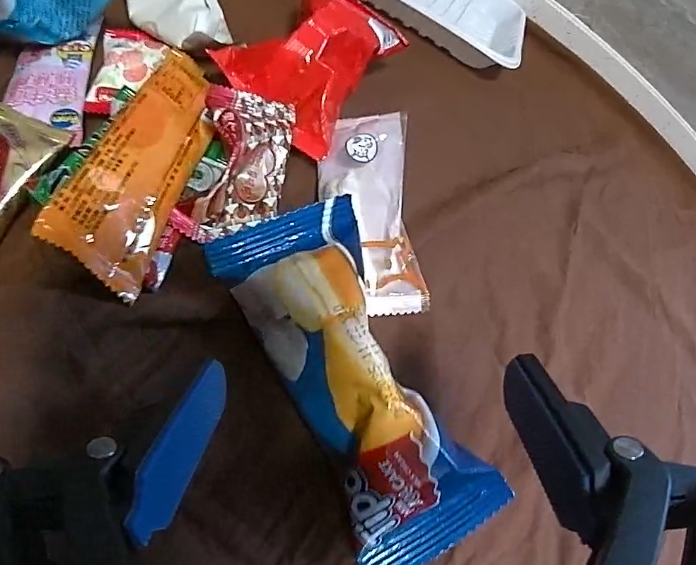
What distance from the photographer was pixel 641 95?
0.373 metres

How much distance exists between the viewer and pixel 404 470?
0.424ft

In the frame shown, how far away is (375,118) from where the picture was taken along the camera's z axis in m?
0.221

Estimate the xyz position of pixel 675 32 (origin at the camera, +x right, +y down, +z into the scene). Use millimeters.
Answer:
(355, -260, 306)

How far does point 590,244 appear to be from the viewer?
27.0 cm

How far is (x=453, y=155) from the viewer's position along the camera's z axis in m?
0.256

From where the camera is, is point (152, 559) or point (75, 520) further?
point (152, 559)

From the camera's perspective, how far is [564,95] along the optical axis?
34.3cm

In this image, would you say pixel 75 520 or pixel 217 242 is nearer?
pixel 75 520

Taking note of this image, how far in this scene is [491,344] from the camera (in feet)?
0.666

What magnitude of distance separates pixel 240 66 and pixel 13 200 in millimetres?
132

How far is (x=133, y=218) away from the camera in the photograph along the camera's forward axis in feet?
0.476

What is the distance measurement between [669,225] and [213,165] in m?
0.414

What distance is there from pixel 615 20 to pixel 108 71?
483mm

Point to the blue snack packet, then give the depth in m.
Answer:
(356, 392), 0.137 m

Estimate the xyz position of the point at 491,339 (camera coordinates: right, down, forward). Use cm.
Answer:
(7.0, 2.9, 20.4)

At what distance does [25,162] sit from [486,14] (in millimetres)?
437

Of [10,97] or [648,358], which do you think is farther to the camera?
[648,358]
